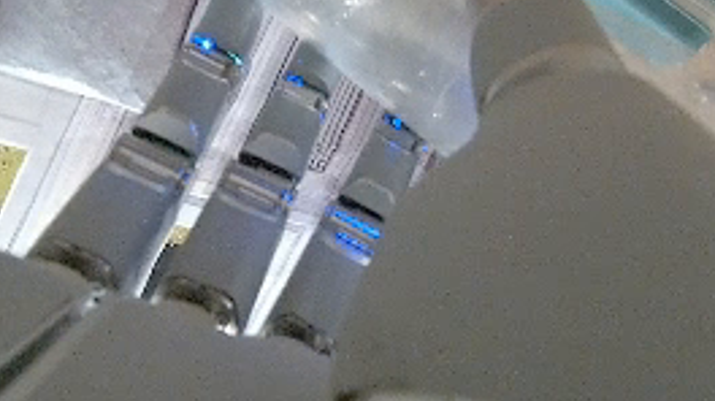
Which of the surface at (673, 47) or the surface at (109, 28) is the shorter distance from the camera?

The surface at (673, 47)

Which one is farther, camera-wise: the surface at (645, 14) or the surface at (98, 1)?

The surface at (98, 1)

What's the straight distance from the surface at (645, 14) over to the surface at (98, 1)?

Roughly 47.9 centimetres

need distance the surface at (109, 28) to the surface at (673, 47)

Roughly 50.1 centimetres

